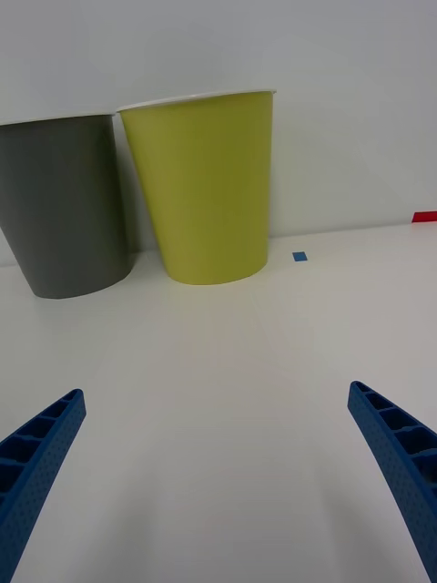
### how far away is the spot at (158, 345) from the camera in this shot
37.1 centimeters.

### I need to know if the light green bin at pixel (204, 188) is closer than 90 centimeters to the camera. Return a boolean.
True

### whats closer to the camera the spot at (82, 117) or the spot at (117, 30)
The spot at (82, 117).

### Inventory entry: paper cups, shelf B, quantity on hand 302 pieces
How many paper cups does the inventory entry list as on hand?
The entry lists 302 pieces on hand.

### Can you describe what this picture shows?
Two tapered containers, one dark gray and one yellow-green, stand on a white surface against a pale wall, with blue gripper fingers at the lower edges.

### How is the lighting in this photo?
Soft and fairly even

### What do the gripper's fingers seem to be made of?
They seem to be made of blue plastic or rubber.

